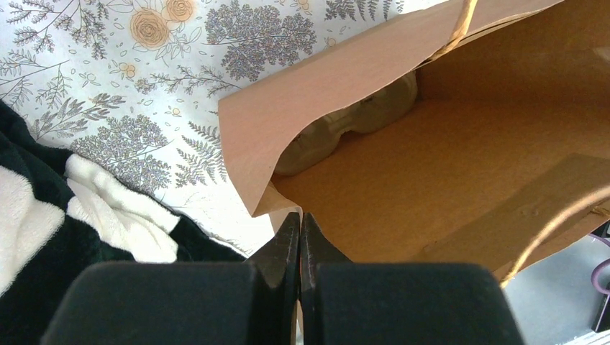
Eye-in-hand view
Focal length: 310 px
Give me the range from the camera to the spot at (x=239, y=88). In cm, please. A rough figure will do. 39 cm or so.
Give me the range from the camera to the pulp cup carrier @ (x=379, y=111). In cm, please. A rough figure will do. 40 cm or so.
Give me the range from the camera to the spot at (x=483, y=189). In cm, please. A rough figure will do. 23 cm or so.
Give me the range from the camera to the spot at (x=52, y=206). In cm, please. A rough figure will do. 30 cm or so.
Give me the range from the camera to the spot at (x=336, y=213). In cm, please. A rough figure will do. 27 cm or so.
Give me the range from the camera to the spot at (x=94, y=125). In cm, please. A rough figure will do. 36 cm or so.
